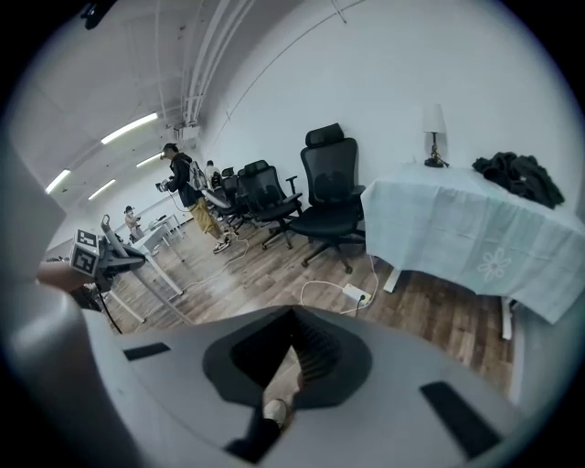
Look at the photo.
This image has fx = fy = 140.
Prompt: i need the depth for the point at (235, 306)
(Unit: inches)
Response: approx. 43.1 in

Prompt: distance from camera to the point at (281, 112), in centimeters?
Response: approx. 122.0 cm

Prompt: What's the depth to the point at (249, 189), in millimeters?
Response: approx. 1794 mm

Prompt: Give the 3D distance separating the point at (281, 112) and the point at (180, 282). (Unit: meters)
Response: approx. 2.541 m

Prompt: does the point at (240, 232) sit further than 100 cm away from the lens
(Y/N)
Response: Y

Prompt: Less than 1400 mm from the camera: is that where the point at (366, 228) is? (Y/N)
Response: Y

